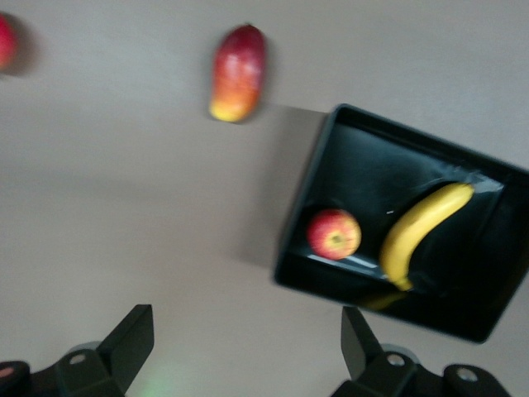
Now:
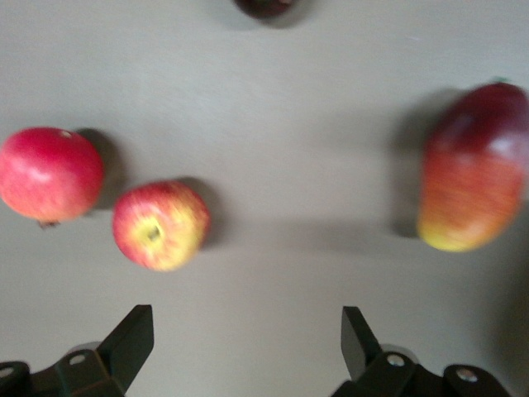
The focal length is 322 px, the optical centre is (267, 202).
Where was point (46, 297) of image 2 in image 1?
out of view
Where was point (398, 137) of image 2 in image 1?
[208, 54]
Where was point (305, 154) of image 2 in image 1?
[153, 56]
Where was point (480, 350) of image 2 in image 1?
[253, 201]
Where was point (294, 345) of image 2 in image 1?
[139, 191]
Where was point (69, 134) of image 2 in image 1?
out of view
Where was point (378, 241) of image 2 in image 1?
[194, 120]
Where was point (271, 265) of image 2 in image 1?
[127, 130]
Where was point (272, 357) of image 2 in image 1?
[124, 200]
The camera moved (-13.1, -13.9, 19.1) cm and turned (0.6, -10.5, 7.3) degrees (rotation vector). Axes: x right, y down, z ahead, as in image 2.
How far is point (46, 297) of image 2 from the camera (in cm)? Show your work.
In image 1: out of view, so can't triangulate
Depth by eye ≈ 35.7 cm
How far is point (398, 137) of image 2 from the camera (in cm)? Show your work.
In image 1: (208, 54)
Lens distortion: small
With the camera's turn undone = (208, 54) rotated by (-0.6, 10.5, -7.3) degrees = (250, 66)
Parallax in x = 250 - 398 = -148 px
Pixels from centre = 250 - 267 = -17 px
Depth = (focal length × move right - pixels from centre × move ahead) / parallax = (322 × (-13.1) - (-17) × 19.1) / (-148) = (-4218.2 - (-324.7)) / (-148) = -3893.5 / (-148) = 26.3 cm
